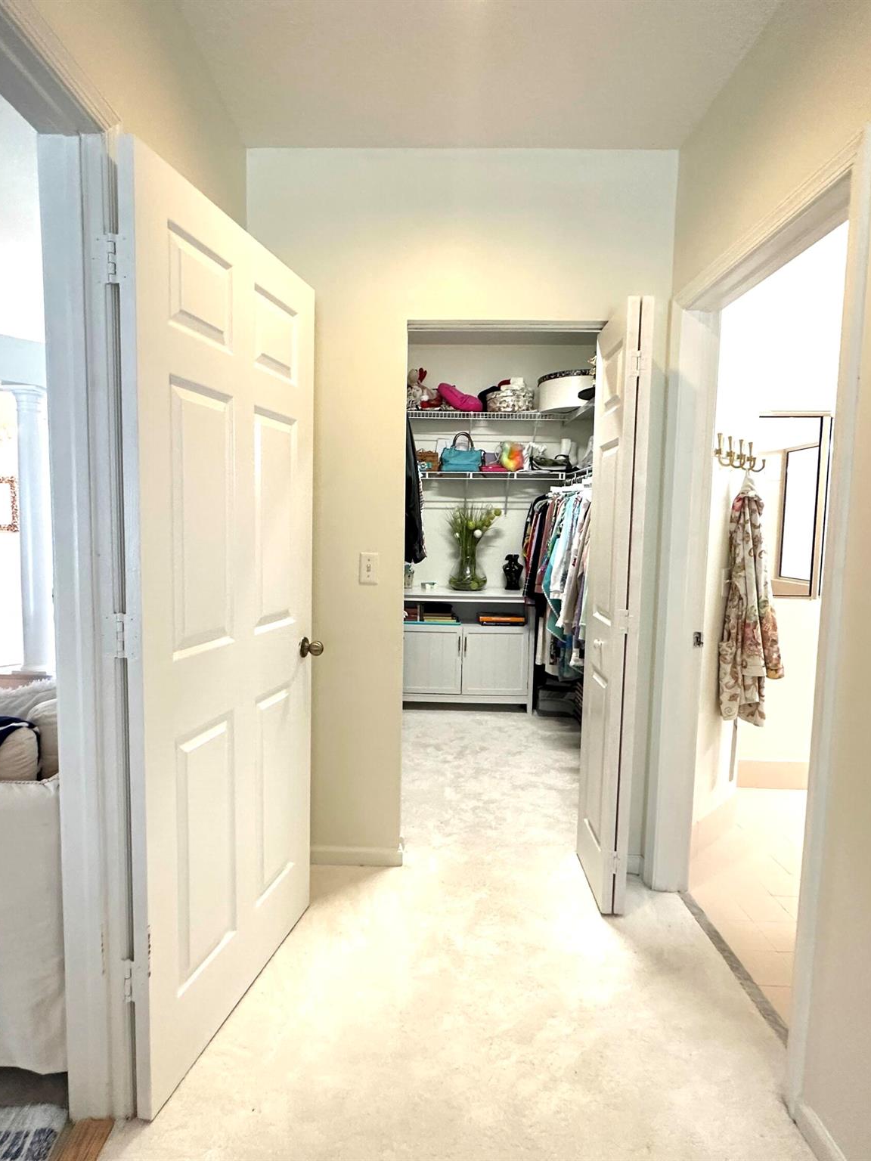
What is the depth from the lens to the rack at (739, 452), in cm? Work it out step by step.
Opposite edges: (713, 449), (764, 464)
True span parallel to the image plane ≈ 21.0 cm
Apparent span = √((764 − 713)² + (464 − 449)²) = 53 px
Focal length ≈ 630 px
Distance = focal length × true span ÷ apparent span = 630 × 21.0 ÷ 53 = 249.6 cm
